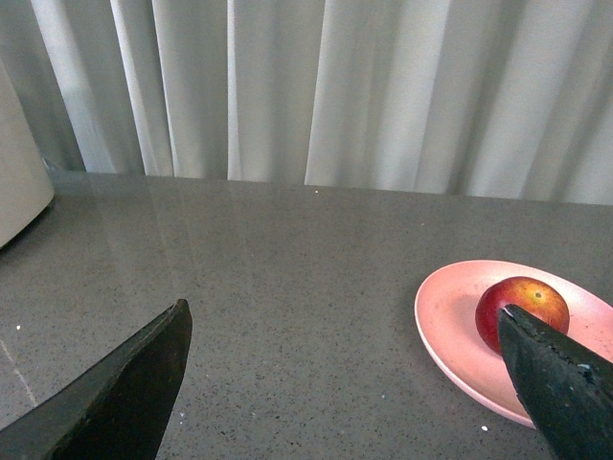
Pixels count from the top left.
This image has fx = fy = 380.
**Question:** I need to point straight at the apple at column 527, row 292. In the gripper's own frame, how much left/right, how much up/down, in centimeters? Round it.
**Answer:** 20 centimeters to the right; 16 centimeters down

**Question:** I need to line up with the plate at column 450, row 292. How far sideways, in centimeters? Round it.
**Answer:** 17 centimeters to the right

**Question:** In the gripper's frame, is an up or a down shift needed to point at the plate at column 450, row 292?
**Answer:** down

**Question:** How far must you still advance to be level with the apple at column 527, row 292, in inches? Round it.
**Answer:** approximately 8 inches

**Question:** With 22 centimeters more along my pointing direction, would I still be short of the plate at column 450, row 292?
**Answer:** yes

